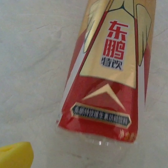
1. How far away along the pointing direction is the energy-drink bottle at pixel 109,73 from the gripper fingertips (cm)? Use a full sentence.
Ignoring sideways offset, the energy-drink bottle at pixel 109,73 is ahead of the fingertips along the gripper's axis by 2.6 centimeters.
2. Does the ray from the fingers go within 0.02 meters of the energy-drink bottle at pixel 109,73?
Nope.
